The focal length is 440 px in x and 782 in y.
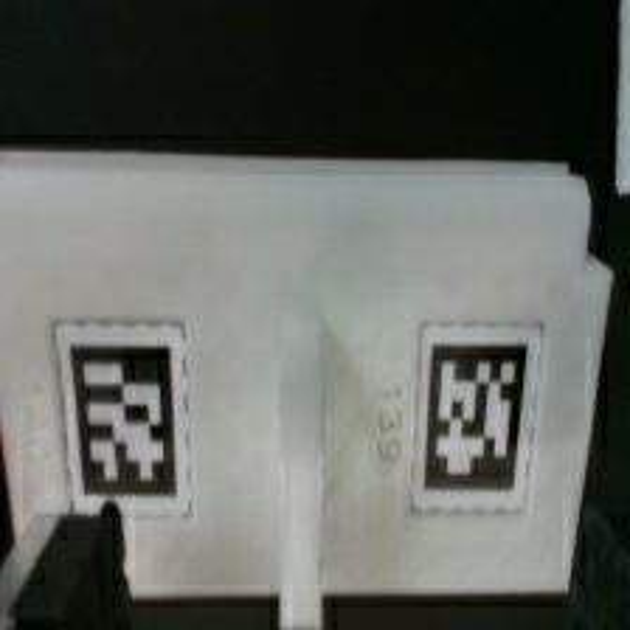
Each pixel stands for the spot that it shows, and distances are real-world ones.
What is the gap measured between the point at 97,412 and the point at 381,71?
0.235ft

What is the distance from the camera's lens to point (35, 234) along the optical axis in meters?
0.087

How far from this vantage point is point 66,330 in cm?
9.0

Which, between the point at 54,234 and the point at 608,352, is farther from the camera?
the point at 608,352

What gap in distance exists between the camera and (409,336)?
9.1 centimetres

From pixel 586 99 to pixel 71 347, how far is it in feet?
0.365

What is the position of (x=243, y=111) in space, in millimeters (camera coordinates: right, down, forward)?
(-16, -24, 94)

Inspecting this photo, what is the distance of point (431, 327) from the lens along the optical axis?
91 mm

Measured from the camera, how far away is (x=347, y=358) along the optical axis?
9.2 cm

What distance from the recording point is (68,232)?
86 mm

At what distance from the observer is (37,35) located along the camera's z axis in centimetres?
8.9

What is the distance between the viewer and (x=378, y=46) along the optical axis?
92 millimetres

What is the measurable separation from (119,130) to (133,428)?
35 mm

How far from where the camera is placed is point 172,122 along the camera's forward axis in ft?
0.307

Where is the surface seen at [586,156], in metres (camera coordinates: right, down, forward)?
(0.058, -0.019, 0.098)

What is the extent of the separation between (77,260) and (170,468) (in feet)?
0.099

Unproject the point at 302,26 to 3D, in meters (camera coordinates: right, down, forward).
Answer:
(-0.003, -0.033, 0.091)

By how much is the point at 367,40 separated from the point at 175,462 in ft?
0.211

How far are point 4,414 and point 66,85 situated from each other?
1.60 inches
